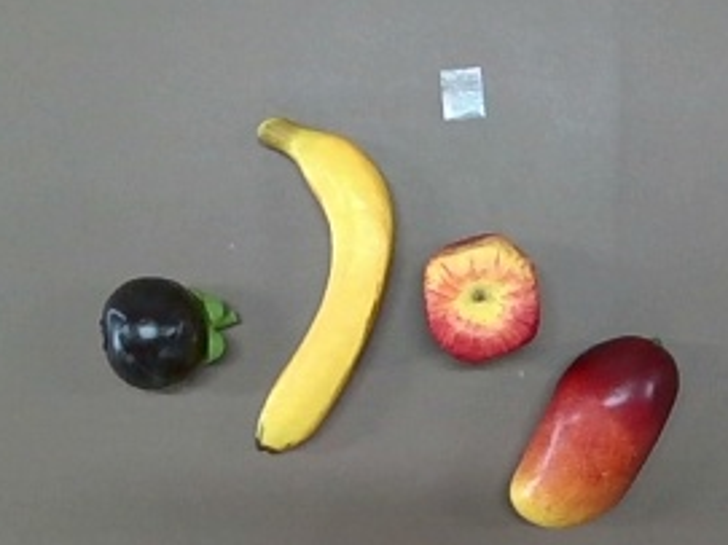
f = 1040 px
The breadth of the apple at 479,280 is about 0.060 m.
